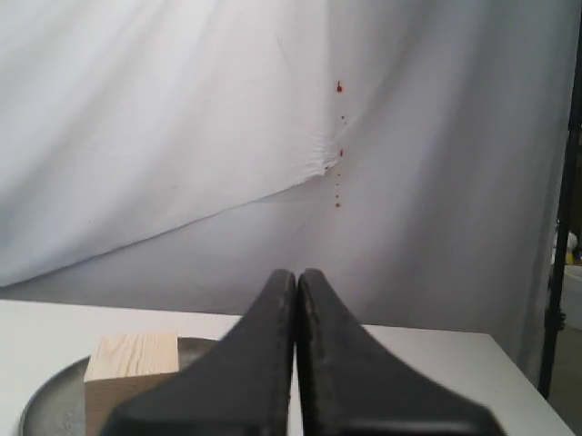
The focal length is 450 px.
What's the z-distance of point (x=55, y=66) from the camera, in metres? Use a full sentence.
Along the camera's viewing axis, point (x=55, y=66) is 0.905 metres out.
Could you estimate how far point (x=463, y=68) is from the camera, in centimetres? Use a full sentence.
Point (x=463, y=68) has a depth from the camera of 92.5 centimetres.
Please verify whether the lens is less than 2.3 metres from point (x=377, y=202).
Yes.
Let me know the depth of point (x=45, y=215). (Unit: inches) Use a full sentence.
In this image, the depth of point (x=45, y=215) is roughly 37.7 inches.
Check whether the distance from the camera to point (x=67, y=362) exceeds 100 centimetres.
No.
